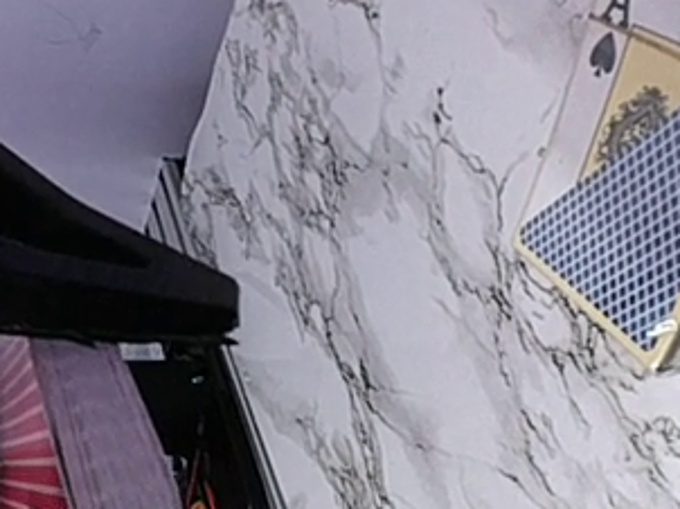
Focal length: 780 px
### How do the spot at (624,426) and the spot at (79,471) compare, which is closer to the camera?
The spot at (79,471)

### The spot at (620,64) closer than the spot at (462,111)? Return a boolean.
True

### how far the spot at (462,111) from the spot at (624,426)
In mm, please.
Around 128 mm

